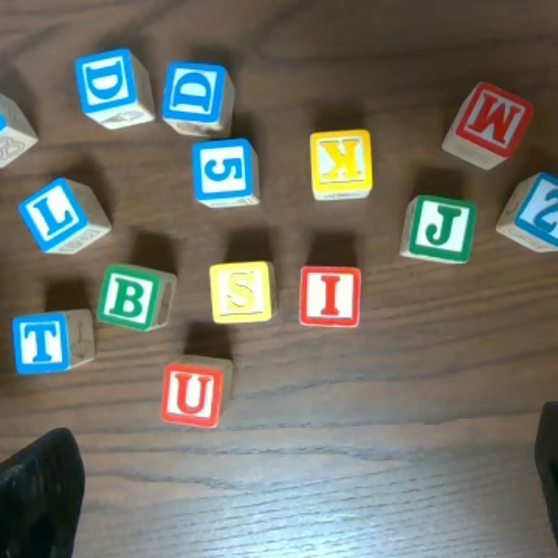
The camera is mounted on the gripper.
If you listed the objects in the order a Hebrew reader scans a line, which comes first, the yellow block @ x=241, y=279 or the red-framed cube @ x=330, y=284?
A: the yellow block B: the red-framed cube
B

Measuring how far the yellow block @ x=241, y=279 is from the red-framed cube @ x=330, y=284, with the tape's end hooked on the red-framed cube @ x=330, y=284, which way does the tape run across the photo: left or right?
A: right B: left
B

